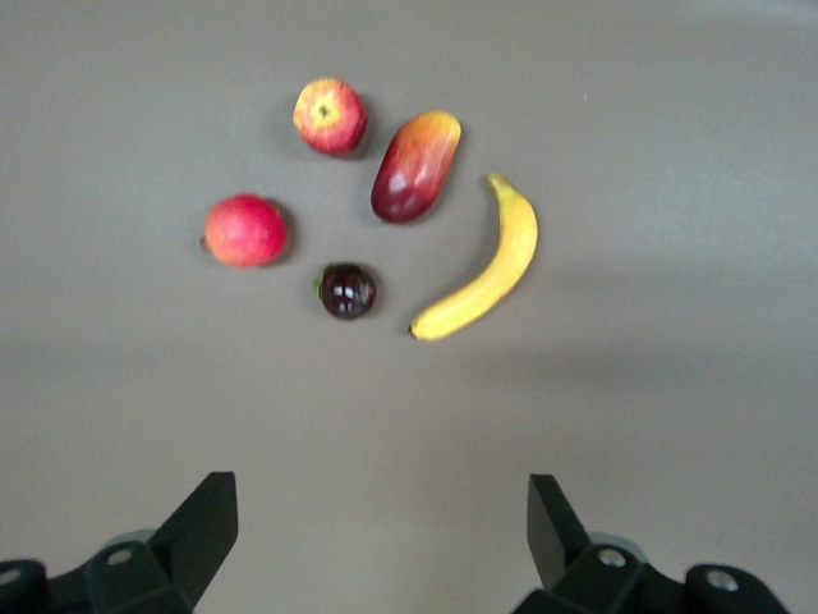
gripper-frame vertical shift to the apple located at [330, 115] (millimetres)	220 up
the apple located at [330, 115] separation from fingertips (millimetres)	395
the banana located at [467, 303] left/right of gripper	right
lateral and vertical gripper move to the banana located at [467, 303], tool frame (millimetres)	65 to the right / 40 up
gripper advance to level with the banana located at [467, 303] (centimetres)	35.4
